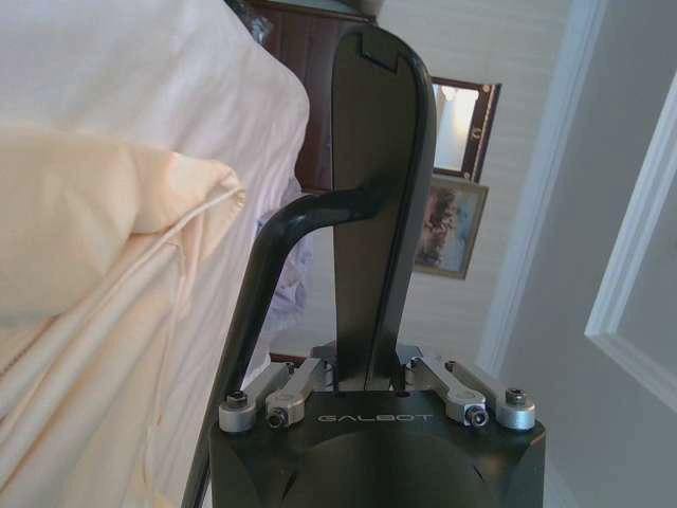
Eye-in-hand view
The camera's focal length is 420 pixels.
<question>Along the viewing direction, how far away is the surface at 562,363?
A. 289 cm
B. 590 cm</question>
<answer>A. 289 cm</answer>
<question>Along the viewing direction, how far away is the surface at 555,33?
A. 139 cm
B. 303 cm</question>
<answer>B. 303 cm</answer>
<question>Along the viewing direction, how far away is the surface at 450,124?
A. 318 cm
B. 225 cm</question>
<answer>A. 318 cm</answer>
<question>Along the viewing direction, how far away is the surface at 622,449?
A. 469 cm
B. 226 cm
C. 53 cm
D. 109 cm</question>
<answer>B. 226 cm</answer>
<question>Along the viewing direction, how far away is the surface at 190,213?
A. 160 cm
B. 33 cm
C. 73 cm</question>
<answer>B. 33 cm</answer>
<question>Along the viewing direction, how far away is the surface at 444,204?
A. 509 cm
B. 340 cm
C. 227 cm
D. 763 cm</question>
<answer>B. 340 cm</answer>
